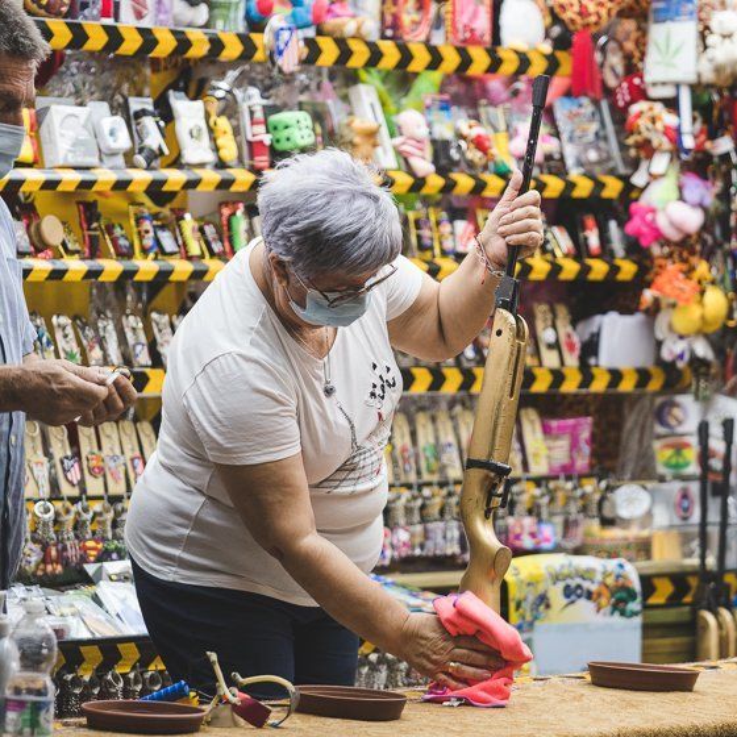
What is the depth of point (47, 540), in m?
8.461
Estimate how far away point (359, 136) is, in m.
9.392
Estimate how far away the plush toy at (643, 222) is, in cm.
1019.4
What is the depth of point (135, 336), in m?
8.927
